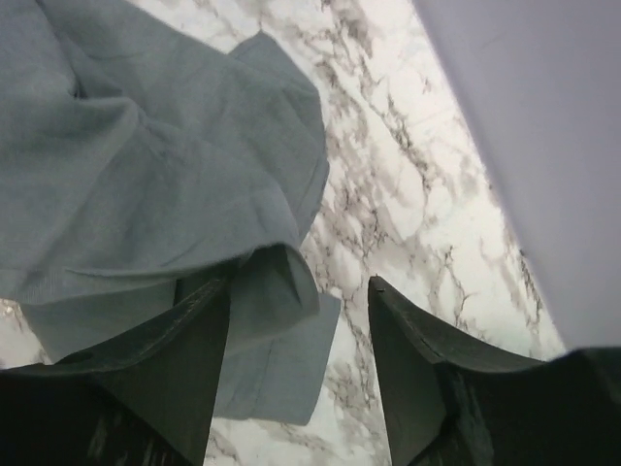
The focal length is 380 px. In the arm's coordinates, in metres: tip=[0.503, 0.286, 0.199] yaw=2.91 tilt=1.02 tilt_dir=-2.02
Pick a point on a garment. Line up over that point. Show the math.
Garment: at (162, 157)
Where the gripper would land: (236, 281)
Offset right in the image ≈ -0.057 m
Offset up in the image ≈ 0.082 m
Image right, in the arm's axes = (cos(yaw), sin(yaw)) = (cos(2.91), sin(2.91)) = (-0.973, 0.230)
Image up, in the arm's axes = (-sin(yaw), cos(yaw)) = (-0.230, -0.973)
Move = offset right × image right + offset up × image up = -0.057 × (-0.973, 0.230) + 0.082 × (-0.230, -0.973) = (0.037, -0.093) m
Target = tip + move = (0.503, 0.286) + (0.037, -0.093) = (0.540, 0.193) m
Distance to move = √(0.037² + (-0.093)²) = 0.100 m
Already lined up (within 0.02 m)? 0.100 ≥ 0.02, so no
